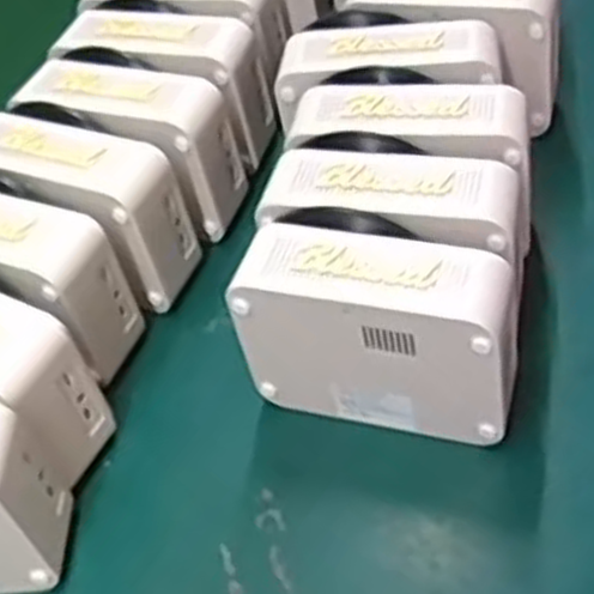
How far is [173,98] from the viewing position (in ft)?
1.736

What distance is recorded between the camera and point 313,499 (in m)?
0.474

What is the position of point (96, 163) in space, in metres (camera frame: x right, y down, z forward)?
(-0.105, -0.071, 0.502)

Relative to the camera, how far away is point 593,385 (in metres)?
0.489

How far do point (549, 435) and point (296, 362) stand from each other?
0.130 metres

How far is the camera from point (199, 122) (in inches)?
20.99

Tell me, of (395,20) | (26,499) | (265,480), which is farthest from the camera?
(395,20)

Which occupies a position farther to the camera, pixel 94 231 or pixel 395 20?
pixel 395 20

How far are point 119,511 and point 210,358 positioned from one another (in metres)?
0.095

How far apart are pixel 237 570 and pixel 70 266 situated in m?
0.164

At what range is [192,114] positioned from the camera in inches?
20.85

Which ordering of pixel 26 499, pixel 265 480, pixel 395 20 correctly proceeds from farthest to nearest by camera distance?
pixel 395 20 > pixel 265 480 > pixel 26 499

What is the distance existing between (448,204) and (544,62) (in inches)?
6.27

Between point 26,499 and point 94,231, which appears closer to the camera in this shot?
point 26,499

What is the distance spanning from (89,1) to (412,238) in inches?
11.95

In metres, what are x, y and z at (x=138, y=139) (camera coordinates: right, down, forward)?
(-0.087, -0.087, 0.522)

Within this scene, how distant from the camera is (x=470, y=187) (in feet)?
1.468

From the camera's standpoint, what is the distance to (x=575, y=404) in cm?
48.8

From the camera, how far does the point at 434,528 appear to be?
1.496ft

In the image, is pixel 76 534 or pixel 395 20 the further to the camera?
pixel 395 20

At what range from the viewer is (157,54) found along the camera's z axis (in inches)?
21.96

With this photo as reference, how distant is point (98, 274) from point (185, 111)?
10.4 centimetres

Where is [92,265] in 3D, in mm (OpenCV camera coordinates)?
(-102, -17, 487)
